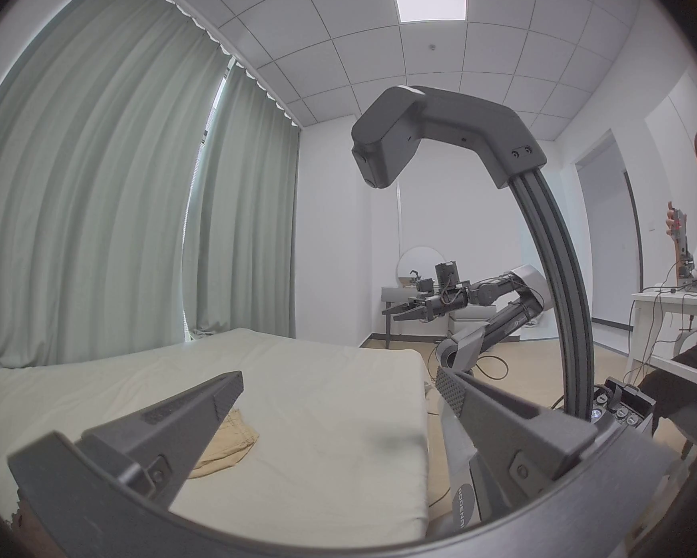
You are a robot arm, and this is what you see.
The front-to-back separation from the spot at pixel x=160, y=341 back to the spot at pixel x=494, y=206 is 1.46 m.
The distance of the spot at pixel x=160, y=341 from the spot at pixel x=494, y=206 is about 3.81 m.
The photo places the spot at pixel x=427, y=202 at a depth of 2.74 m.
